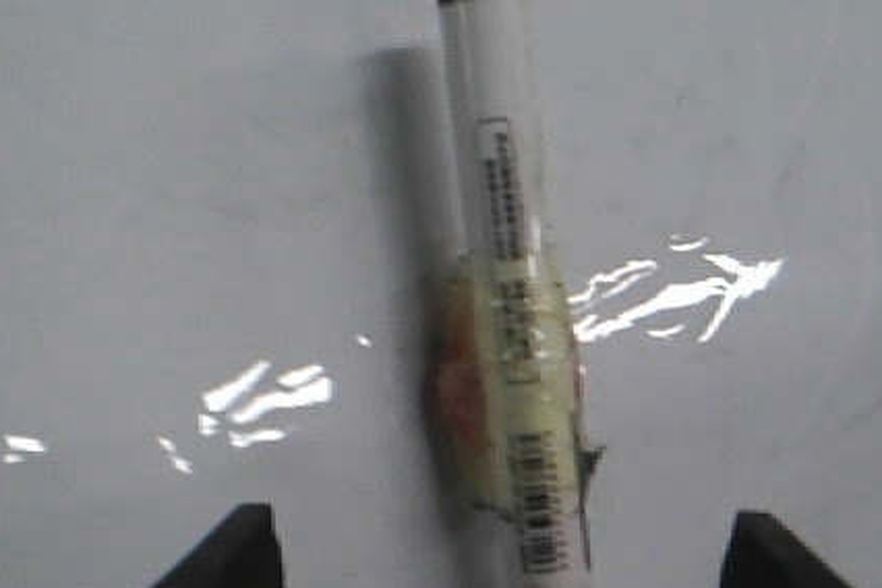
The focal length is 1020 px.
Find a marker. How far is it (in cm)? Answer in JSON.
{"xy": [537, 460], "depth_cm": 16.6}
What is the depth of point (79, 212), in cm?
15.8
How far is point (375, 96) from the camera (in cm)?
18.1
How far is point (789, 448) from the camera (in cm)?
22.9
